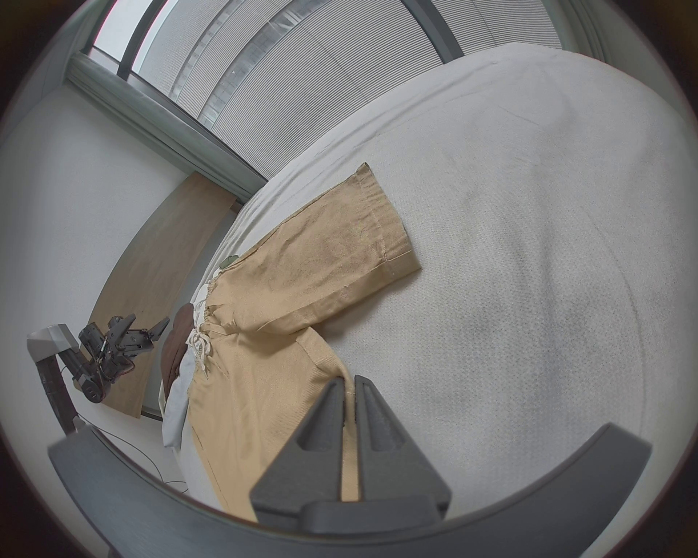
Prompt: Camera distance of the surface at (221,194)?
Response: 1135 mm

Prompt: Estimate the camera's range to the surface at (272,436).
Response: 119 mm

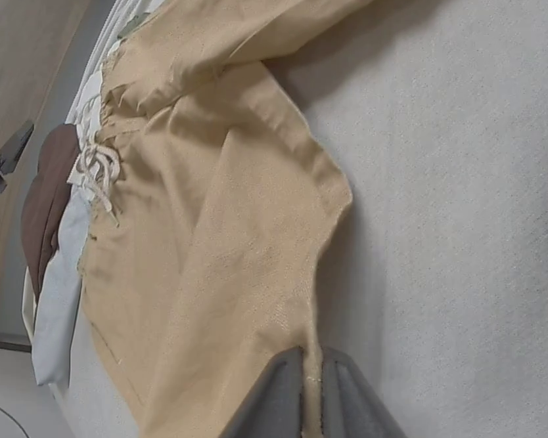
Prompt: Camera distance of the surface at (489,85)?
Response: 93 mm

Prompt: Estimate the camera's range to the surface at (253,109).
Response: 166 mm

